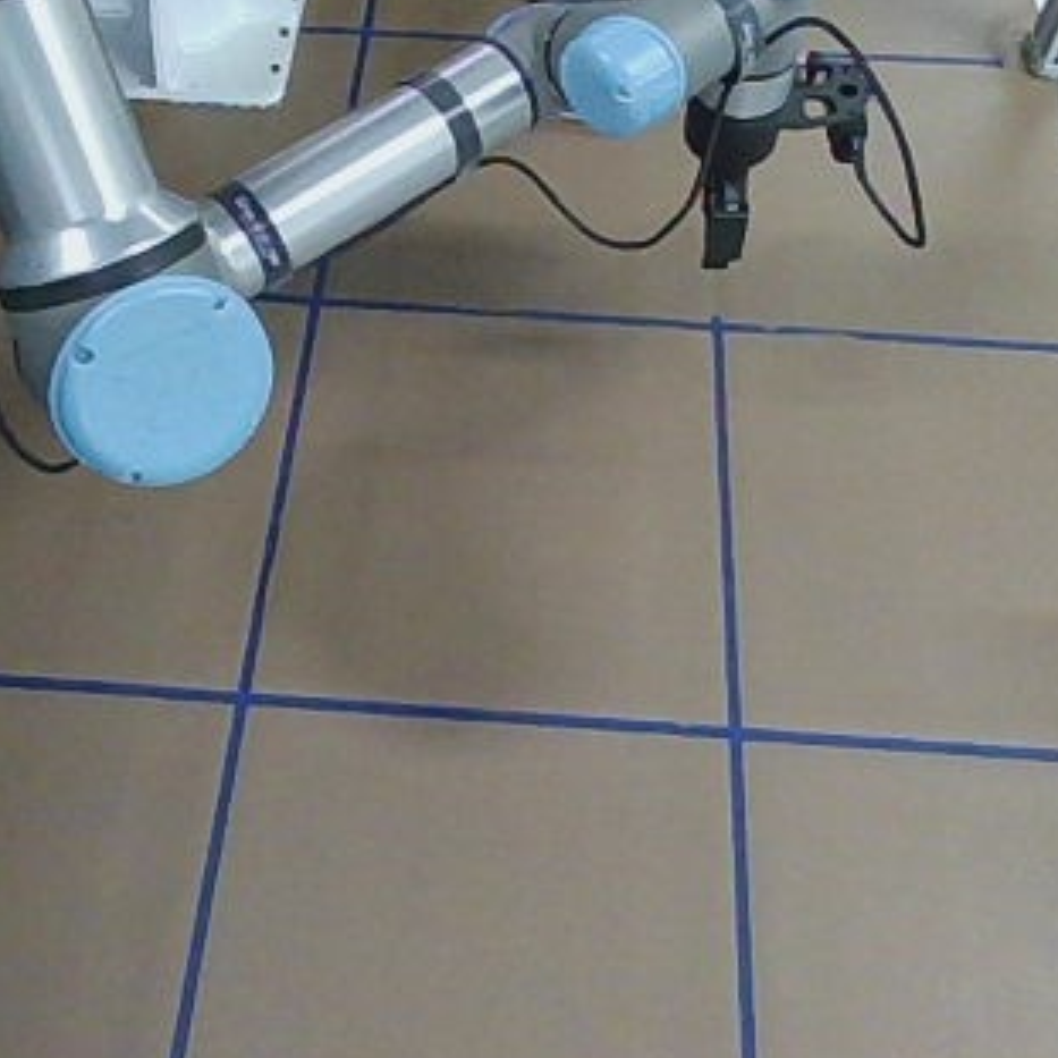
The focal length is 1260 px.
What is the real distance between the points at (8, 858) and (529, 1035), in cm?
41.0
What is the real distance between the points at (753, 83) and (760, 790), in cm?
54.1
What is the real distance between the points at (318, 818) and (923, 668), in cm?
50.6
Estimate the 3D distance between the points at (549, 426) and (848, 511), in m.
0.279
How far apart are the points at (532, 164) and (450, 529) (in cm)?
43.1
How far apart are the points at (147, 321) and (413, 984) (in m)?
0.556
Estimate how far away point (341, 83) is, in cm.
143.7
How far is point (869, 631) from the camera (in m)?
1.055
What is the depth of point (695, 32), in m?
0.814
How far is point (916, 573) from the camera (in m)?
1.086
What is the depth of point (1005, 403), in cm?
118.6
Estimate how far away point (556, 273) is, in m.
1.271
